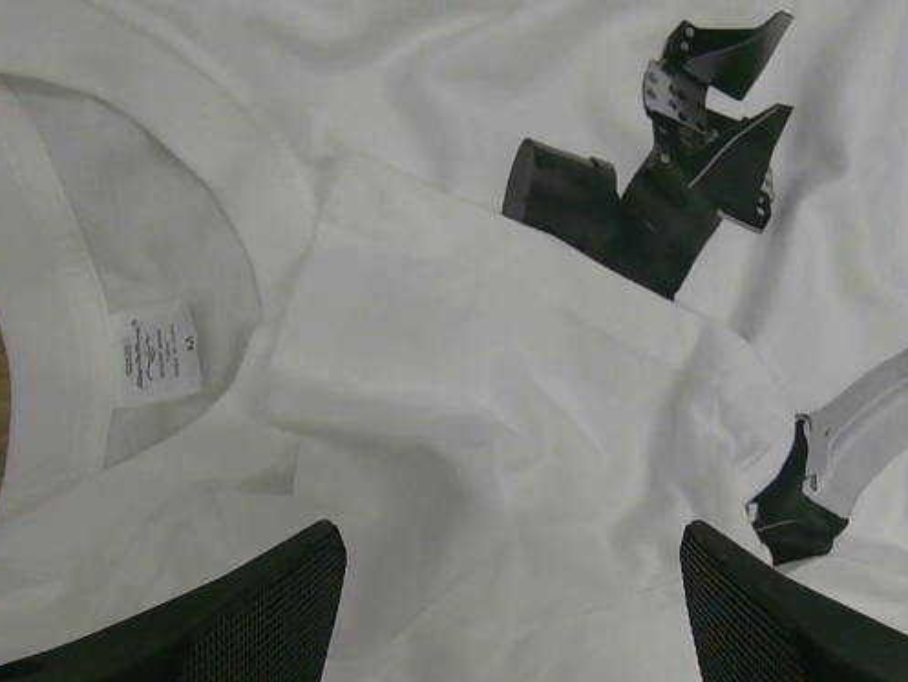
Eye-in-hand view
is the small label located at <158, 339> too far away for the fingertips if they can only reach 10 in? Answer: Nope.
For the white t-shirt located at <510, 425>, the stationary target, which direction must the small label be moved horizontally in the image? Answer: Right.
